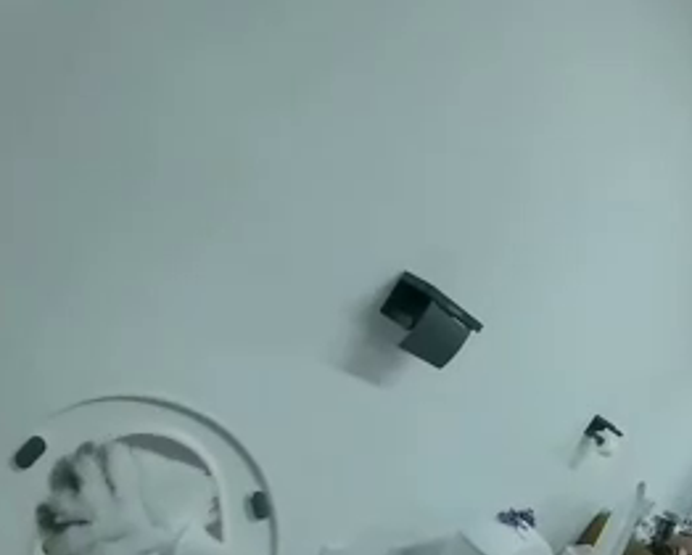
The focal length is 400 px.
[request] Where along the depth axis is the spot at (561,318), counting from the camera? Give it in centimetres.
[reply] 109 centimetres
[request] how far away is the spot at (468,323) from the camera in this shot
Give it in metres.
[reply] 0.81 metres
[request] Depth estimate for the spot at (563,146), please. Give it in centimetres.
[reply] 92 centimetres
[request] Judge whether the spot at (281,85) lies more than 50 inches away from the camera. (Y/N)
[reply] N
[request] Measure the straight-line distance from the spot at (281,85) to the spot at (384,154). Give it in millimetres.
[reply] 212 millimetres
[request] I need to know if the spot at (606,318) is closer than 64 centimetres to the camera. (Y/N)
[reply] N
